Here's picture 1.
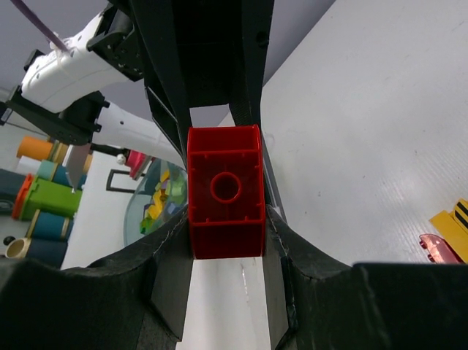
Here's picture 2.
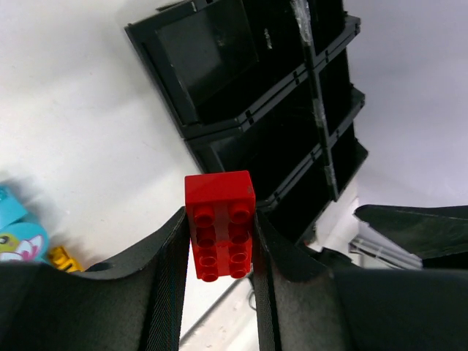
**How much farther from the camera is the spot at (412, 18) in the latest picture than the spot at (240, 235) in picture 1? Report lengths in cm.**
31.3

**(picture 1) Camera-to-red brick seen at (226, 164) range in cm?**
12.2

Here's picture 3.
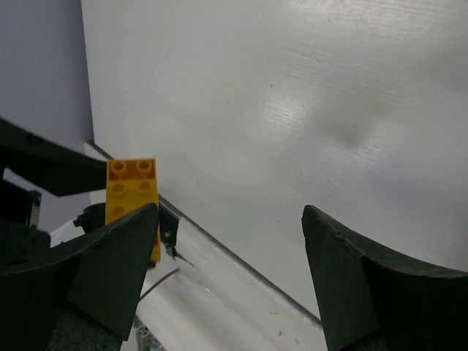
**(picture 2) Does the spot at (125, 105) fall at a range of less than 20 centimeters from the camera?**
Nope

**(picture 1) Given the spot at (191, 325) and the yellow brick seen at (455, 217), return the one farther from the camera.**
spot at (191, 325)

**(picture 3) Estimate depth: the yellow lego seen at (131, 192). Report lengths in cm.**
18.3

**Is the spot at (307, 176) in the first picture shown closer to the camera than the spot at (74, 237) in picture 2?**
Nope

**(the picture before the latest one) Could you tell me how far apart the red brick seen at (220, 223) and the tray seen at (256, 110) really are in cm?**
19.9

